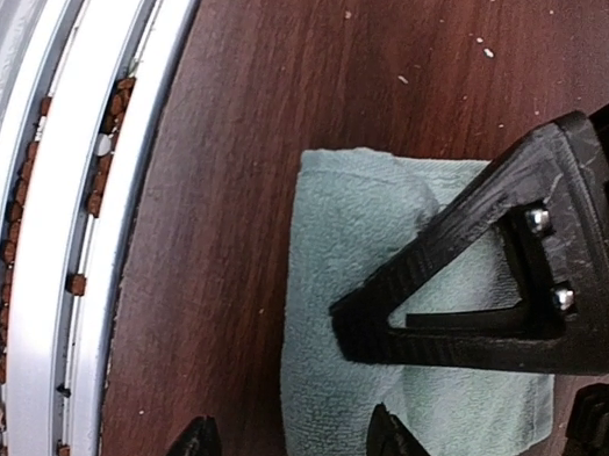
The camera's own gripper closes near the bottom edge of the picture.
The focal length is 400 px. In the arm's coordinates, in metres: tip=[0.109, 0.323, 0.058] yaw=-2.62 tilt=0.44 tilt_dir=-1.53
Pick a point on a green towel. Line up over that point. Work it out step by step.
Green towel: at (365, 201)
Where the gripper would land: (276, 390)
Offset right in the picture ~ 0.025 m
Offset up in the picture ~ 0.060 m
Picture right, in the arm's axes = (cos(yaw), sin(yaw)) = (cos(-2.62), sin(-2.62)) = (-0.867, -0.498)
Picture up, in the arm's axes = (-sin(yaw), cos(yaw)) = (0.498, -0.867)
Move = offset right * picture right + offset up * picture up = 0.025 * (-0.867, -0.498) + 0.060 * (0.498, -0.867) = (0.008, -0.064) m
Goal = tip + move = (0.109, 0.323) + (0.008, -0.064) = (0.117, 0.259) m
Length of the move = sqrt(0.008**2 + (-0.064)**2) = 0.064 m
Lined up already (within 0.02 m)? 0.064 >= 0.02, so no
